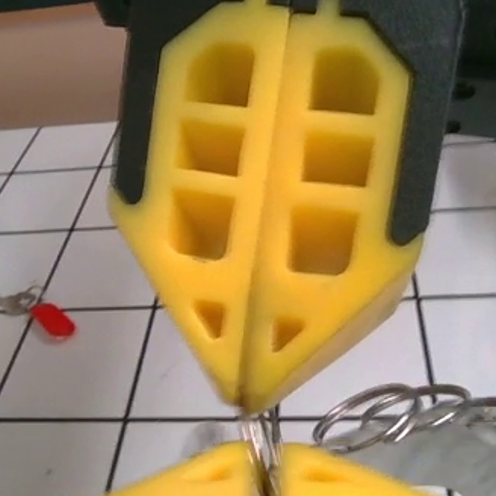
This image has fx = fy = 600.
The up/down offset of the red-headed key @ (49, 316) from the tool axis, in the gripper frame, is 178 millimetres down.
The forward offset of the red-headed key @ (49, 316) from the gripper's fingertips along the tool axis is 322 millimetres.
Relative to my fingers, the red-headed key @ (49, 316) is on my left.
